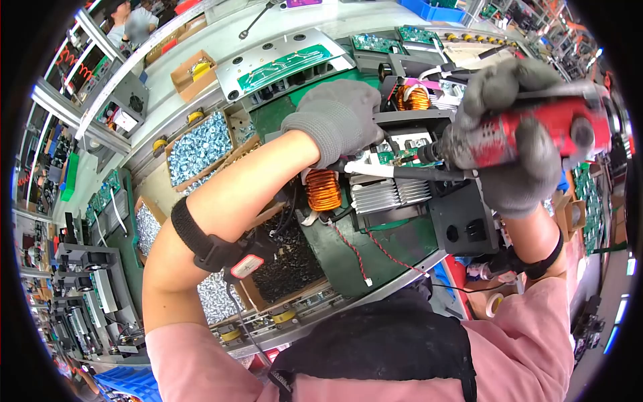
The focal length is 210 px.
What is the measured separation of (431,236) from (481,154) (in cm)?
28.3

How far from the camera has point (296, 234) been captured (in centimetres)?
43.8

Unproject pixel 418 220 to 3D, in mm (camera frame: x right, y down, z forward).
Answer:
(172, 29, 363)

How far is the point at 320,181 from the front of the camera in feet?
0.922

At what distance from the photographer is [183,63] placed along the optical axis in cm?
43.2

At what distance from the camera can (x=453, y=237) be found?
306mm

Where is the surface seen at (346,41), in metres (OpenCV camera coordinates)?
(0.055, -0.473, 0.454)

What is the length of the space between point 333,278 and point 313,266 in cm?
8.3

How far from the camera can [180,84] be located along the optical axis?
42.0 cm

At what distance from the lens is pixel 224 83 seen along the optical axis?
35.0cm

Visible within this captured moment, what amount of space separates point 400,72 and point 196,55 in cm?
63.9

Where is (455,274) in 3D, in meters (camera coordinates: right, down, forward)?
(0.637, 0.346, 0.835)

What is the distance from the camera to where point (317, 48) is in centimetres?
36.5

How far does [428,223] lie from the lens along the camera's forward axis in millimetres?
362

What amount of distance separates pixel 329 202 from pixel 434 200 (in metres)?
0.221

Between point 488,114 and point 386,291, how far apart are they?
0.330 meters

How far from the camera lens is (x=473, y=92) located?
86 mm
